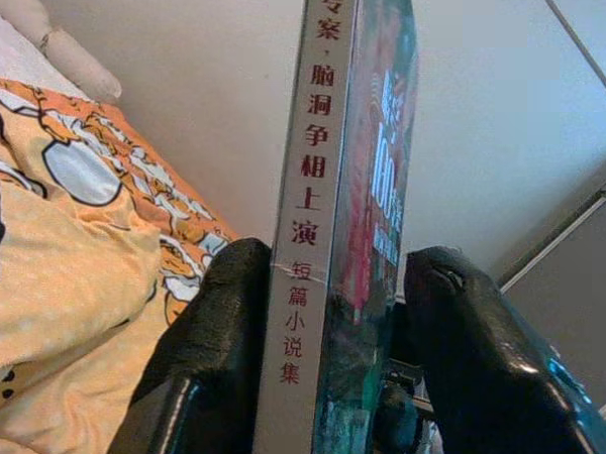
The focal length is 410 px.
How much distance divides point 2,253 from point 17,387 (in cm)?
12.7

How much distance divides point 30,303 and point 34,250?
0.078 m

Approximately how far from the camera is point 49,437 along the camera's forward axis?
0.358m

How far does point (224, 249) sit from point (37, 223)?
476mm

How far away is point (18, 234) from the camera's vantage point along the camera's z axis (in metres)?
0.430

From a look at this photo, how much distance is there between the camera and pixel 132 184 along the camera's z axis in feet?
3.193

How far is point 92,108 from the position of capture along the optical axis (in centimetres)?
116.5

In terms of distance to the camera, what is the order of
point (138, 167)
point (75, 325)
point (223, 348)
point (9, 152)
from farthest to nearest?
point (138, 167)
point (9, 152)
point (75, 325)
point (223, 348)

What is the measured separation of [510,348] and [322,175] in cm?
4.0

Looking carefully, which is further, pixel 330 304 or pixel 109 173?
pixel 109 173

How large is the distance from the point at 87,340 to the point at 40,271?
8.7 cm

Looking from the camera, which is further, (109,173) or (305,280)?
(109,173)

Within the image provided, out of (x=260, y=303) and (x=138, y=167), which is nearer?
(x=260, y=303)

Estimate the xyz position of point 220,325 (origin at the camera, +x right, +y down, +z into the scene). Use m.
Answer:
(-0.014, 0.016, 0.068)

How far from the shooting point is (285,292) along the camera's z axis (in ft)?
0.220

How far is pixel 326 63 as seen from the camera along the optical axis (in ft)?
0.237

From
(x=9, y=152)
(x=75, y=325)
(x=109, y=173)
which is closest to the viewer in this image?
(x=75, y=325)

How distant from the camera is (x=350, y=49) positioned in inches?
2.87

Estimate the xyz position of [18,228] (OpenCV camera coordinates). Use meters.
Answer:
(-0.300, 0.002, 0.437)

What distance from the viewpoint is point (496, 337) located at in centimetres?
6.4

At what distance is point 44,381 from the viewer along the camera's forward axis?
0.382m

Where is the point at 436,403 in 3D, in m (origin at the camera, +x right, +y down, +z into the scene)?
(0.026, 0.034, 0.079)

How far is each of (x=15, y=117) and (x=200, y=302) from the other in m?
0.672
